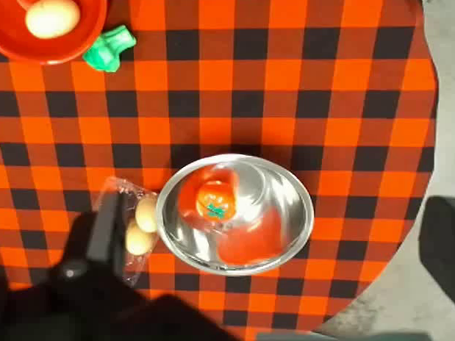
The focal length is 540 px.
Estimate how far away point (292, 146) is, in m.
0.705
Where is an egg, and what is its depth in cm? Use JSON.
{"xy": [53, 18], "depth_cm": 60.6}
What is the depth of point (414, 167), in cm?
69.7
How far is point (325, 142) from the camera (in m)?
0.695
